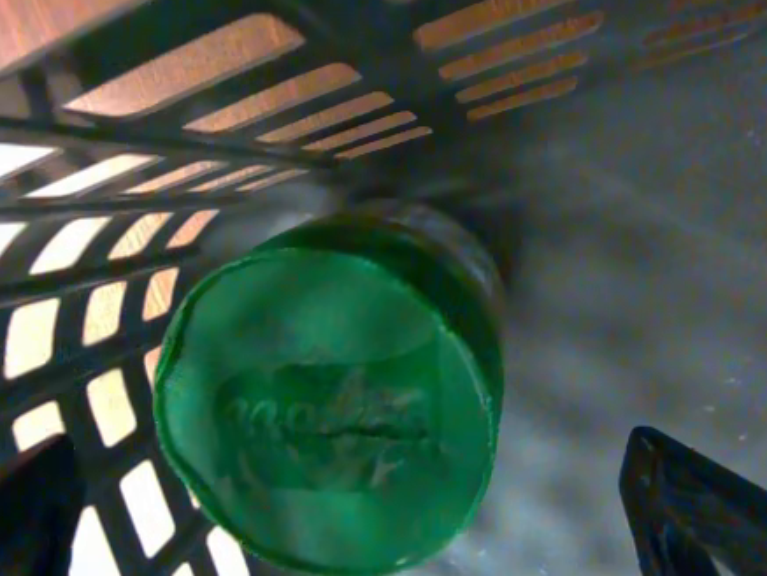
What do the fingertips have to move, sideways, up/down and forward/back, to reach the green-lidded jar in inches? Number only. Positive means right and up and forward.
(-0.2, 0.3, 0.5)
